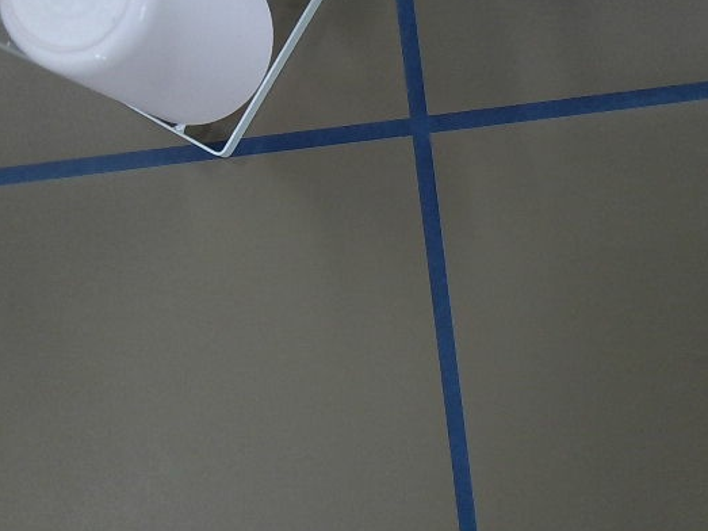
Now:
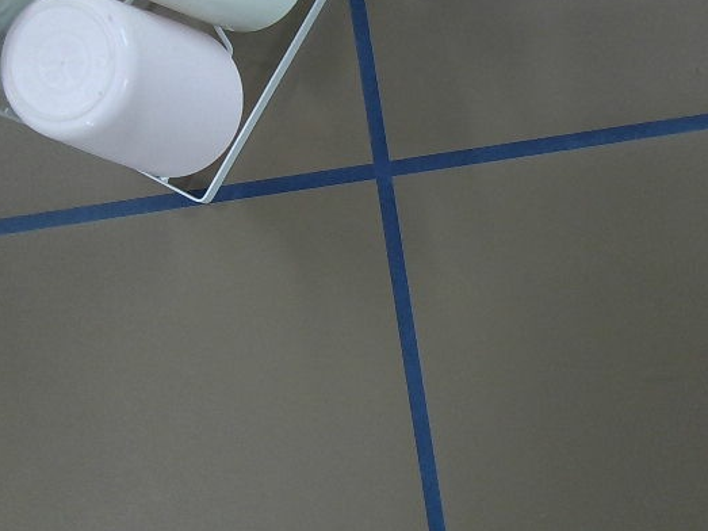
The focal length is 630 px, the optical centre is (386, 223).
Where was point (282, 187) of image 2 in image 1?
[308, 142]
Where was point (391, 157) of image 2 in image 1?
[430, 112]
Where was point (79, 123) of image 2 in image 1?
[88, 56]
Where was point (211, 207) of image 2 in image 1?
[231, 162]
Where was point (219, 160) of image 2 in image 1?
[241, 110]
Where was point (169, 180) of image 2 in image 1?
[186, 129]
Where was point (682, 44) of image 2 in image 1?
out of view
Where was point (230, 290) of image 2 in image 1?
[251, 252]
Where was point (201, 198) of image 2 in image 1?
[219, 151]
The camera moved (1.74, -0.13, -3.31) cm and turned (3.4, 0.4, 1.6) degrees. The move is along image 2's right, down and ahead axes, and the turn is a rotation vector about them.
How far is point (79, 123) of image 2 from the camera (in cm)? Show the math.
Match in image 1: (88, 56)
Lens distortion: small
Without the rotation = (88, 56) rotated by (-3.4, -0.4, -1.6) degrees = (83, 103)
Parallax in y = 103 - 123 = -20 px
Pixels from centre = 103 - 223 = -120 px
Depth = (focal length · move down - pixels from centre · move ahead) / parallax = (630 · (-0.13) - (-120) · (-3.31)) / (-20) = (-81.9 - 397.2) / (-20) = -479.1 / (-20) = 24.0 cm
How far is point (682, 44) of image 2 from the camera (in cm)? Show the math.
Match in image 1: out of view, so can't triangulate
Depth ≈ 39.7 cm
